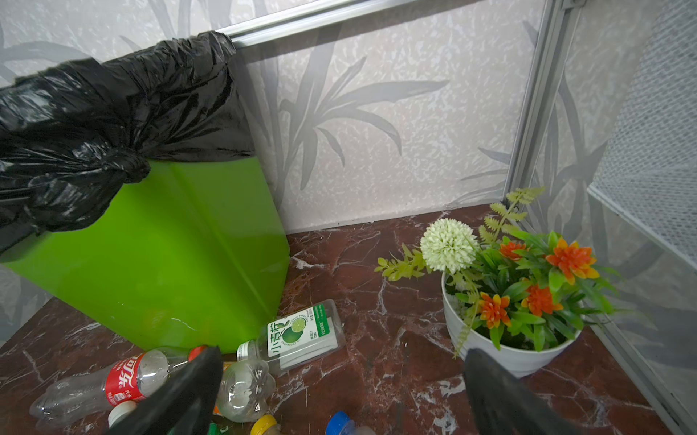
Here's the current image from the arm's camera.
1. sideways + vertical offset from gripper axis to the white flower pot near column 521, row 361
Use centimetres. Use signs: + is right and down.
17.7, 13.3
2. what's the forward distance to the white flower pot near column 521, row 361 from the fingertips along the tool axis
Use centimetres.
8.9
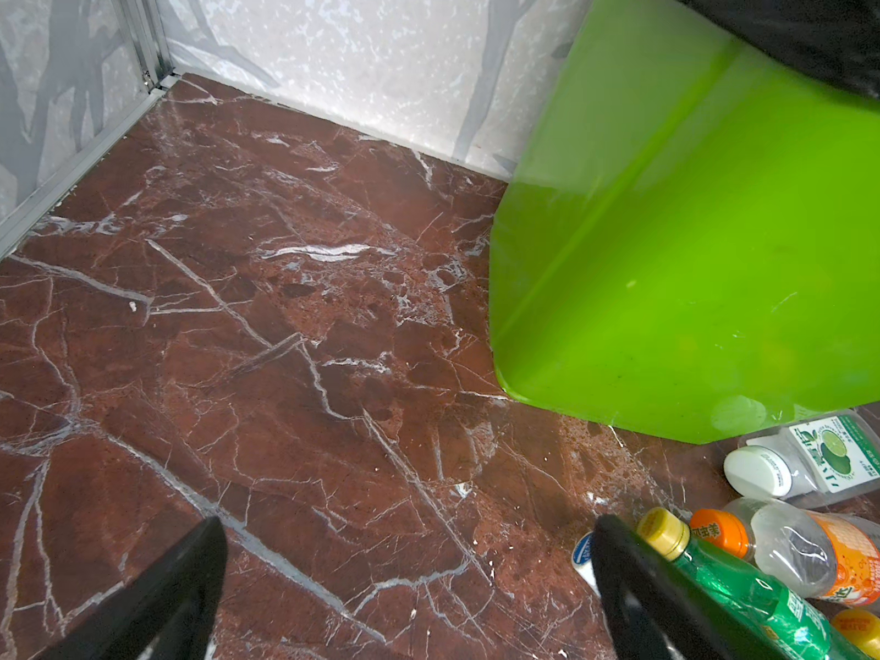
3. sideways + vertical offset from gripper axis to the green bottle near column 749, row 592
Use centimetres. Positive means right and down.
21.4, 15.3
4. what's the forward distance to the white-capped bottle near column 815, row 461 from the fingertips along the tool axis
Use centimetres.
16.6
